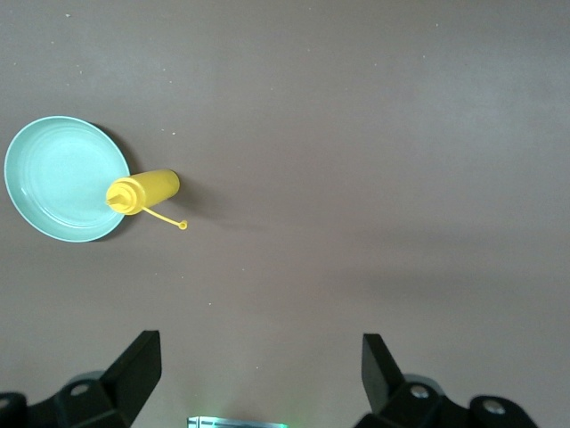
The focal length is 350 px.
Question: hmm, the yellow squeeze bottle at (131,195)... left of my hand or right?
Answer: Left

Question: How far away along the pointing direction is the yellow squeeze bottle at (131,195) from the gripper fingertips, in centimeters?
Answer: Around 26.0 centimeters

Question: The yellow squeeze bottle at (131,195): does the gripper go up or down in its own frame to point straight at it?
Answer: Up

